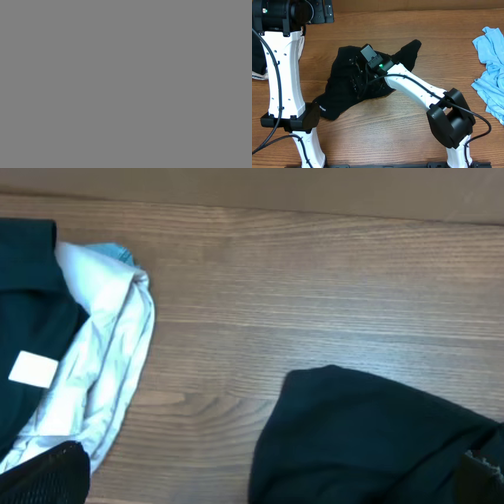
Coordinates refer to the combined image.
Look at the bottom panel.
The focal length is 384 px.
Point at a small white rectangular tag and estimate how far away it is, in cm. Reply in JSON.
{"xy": [35, 367], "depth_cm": 34.2}
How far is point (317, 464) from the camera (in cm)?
42.4
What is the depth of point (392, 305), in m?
0.487
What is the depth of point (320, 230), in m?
0.514
